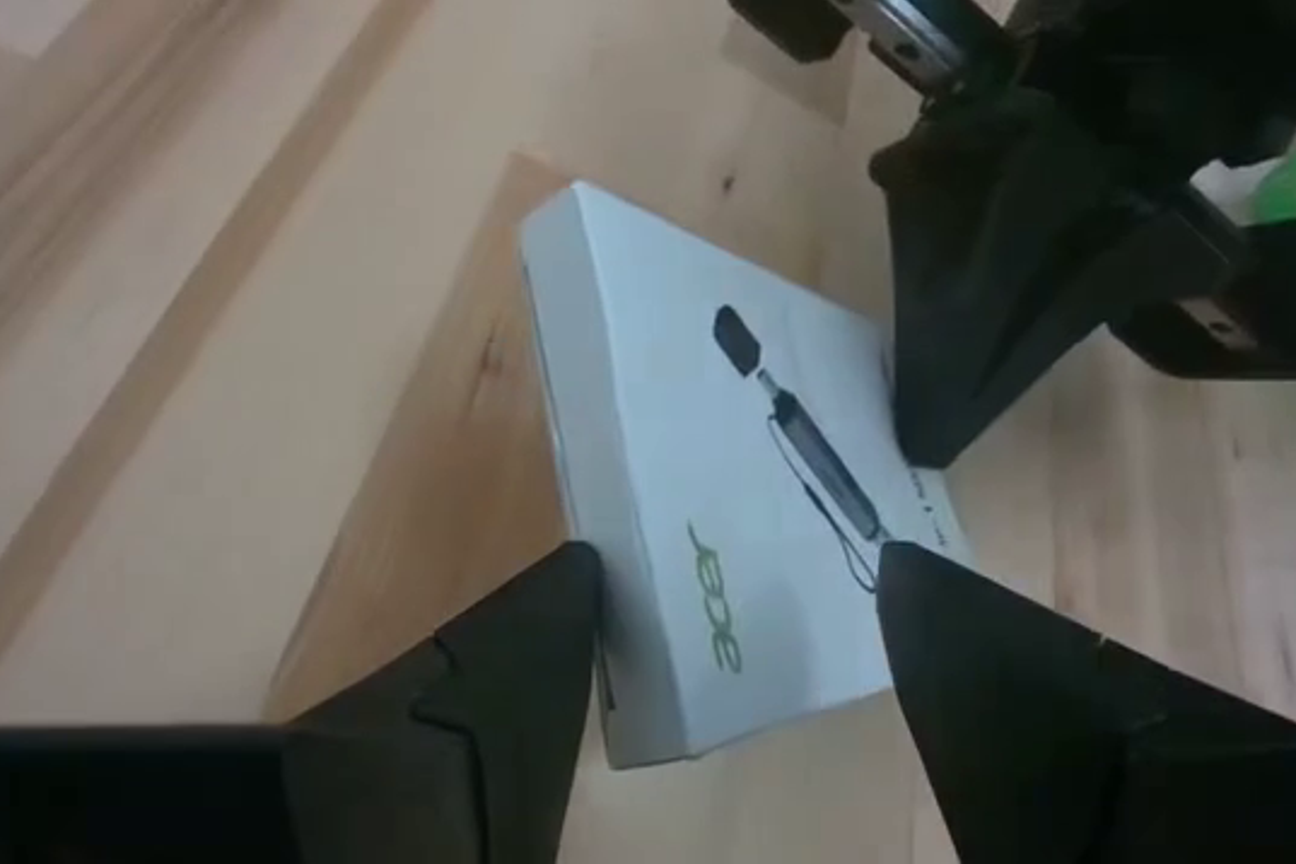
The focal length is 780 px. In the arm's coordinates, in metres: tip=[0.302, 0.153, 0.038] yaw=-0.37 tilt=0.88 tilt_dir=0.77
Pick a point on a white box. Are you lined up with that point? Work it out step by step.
White box: at (739, 606)
Spot straight below the gripper: (728, 571)
Gap right in the picture ≈ 0.003 m
Gap up in the picture ≈ -0.004 m
Picture right, in the arm's axes = (cos(yaw), sin(yaw)) = (cos(-0.37), sin(-0.37)) = (0.932, -0.362)
Picture up, in the arm's axes = (-sin(yaw), cos(yaw)) = (0.362, 0.932)
Move = gap right × picture right + gap up × picture up = 0.003 × (0.932, -0.362) + (-0.004) × (0.362, 0.932) = (0.001, -0.005) m
New position = tip + move = (0.302, 0.153) + (0.001, -0.005) = (0.303, 0.148) m
Distance to move = √(0.001² + (-0.005)²) = 0.005 m
Lined up (within 0.02 m)? 0.005 < 0.02, so yes
